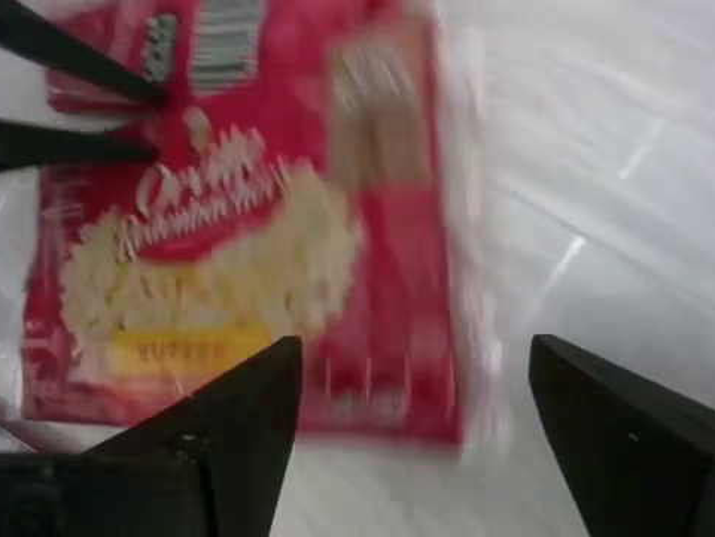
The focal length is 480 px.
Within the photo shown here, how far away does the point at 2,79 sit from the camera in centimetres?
23.9

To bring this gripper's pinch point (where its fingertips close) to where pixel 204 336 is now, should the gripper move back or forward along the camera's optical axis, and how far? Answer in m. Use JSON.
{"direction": "forward", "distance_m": 0.030}

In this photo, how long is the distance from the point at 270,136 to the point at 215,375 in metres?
0.069

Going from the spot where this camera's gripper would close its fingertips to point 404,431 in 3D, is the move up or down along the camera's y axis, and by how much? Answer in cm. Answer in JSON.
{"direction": "down", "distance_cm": 1.9}

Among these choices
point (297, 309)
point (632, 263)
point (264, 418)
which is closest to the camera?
point (264, 418)

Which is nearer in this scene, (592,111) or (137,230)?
(592,111)

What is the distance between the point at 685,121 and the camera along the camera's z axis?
0.100 metres

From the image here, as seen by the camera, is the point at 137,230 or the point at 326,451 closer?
the point at 326,451

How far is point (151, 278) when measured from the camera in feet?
0.496

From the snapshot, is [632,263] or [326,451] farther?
[326,451]

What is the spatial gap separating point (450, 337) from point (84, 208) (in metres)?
0.137

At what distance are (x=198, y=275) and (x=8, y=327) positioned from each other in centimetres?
11.9

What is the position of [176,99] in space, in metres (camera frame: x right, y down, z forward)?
(-0.059, -0.055, 0.158)

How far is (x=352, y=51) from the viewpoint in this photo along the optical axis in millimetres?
130

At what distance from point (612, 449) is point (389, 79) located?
97 mm

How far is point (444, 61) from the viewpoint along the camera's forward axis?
5.06 inches

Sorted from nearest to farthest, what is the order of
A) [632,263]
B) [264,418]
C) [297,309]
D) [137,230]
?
[264,418] → [632,263] → [297,309] → [137,230]

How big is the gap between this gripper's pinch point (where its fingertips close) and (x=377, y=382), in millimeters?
13

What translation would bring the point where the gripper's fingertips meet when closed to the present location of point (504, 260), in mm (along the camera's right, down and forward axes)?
(21, -21, 4)

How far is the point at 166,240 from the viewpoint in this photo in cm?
15.1

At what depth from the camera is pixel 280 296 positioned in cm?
12.9

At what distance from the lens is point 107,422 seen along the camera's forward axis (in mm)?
153

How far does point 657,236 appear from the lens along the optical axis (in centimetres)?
9.9

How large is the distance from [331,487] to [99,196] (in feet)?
0.407

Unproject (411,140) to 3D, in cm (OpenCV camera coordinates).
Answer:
(1.4, -3.2, 12.0)

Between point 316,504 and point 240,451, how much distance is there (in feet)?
0.218

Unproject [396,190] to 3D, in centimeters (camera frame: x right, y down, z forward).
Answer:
(1.0, -1.9, 12.0)
